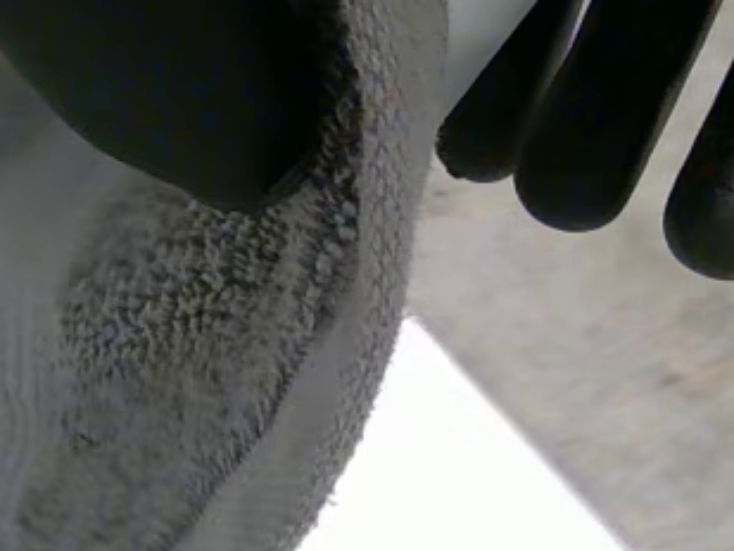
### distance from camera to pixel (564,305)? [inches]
around 24.9 in

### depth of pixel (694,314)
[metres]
around 0.597 m

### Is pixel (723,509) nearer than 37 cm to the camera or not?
no

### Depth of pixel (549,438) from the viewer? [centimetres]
around 65.6 cm

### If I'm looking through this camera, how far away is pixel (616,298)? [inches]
around 24.3 in

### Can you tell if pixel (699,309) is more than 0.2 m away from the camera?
yes

